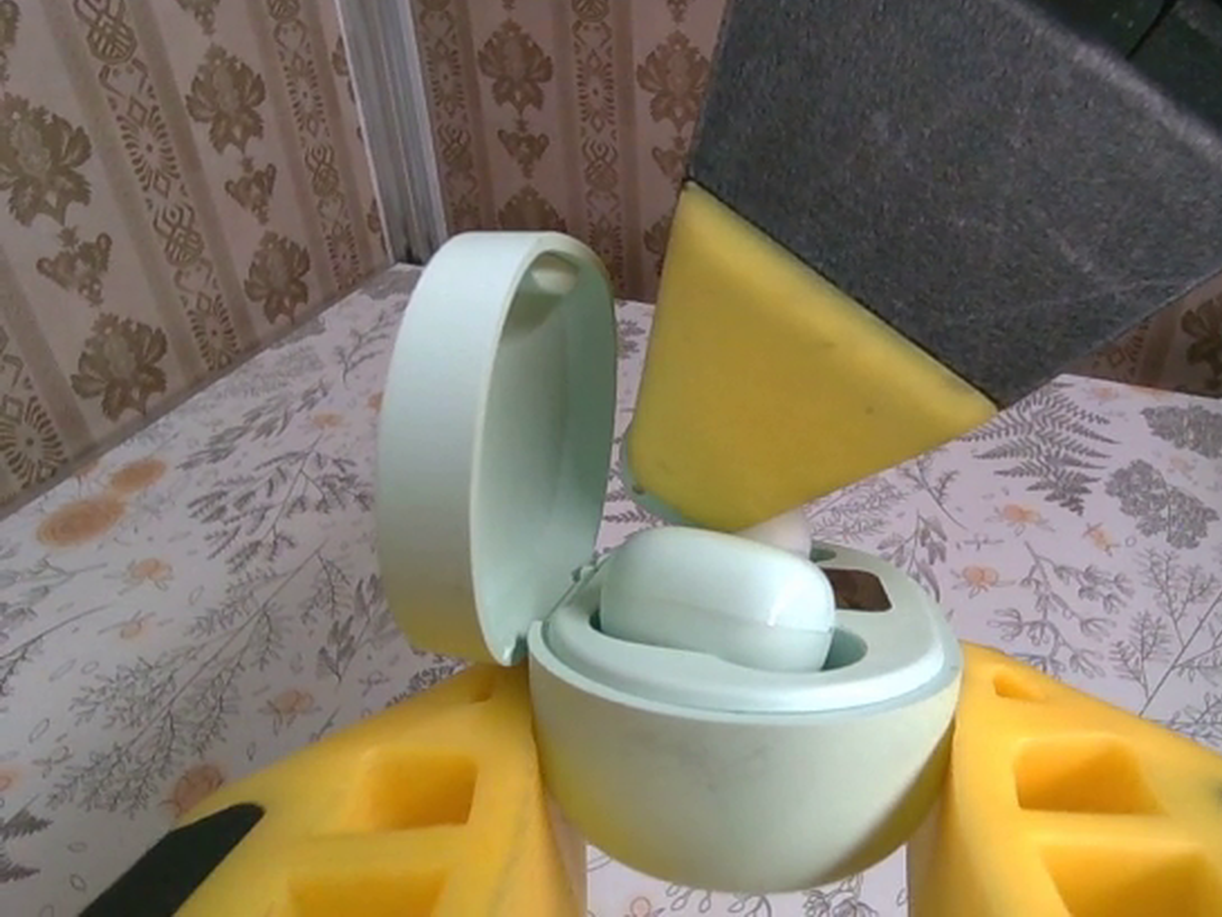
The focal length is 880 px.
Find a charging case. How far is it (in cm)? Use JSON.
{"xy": [714, 772], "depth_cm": 6.3}
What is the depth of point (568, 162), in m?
0.729
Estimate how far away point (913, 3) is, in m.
0.075
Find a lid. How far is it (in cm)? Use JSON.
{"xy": [471, 519], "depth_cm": 6.3}
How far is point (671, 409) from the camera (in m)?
0.092
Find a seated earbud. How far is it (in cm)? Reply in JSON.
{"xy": [741, 601], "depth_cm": 7.1}
